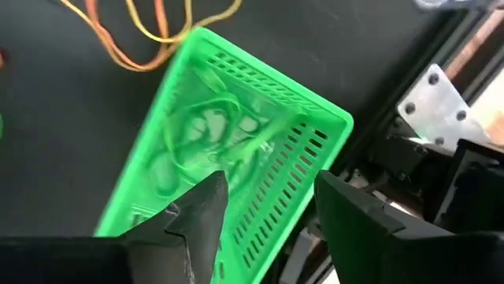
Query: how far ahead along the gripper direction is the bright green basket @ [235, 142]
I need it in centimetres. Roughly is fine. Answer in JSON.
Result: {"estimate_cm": 9}
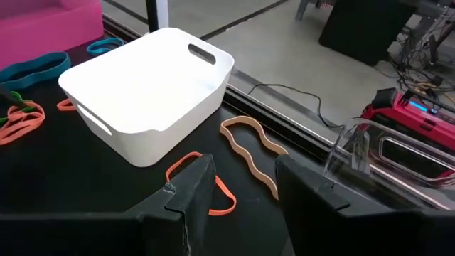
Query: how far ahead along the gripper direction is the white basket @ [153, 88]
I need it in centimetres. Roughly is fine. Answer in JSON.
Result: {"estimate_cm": 27}
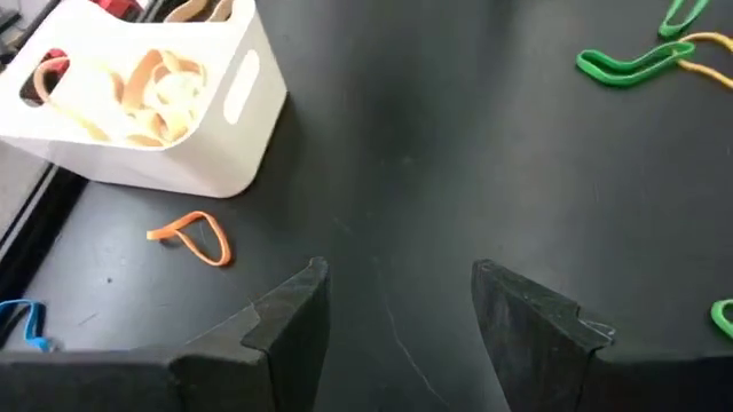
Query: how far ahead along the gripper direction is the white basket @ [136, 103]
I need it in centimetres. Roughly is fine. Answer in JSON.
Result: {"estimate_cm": 25}
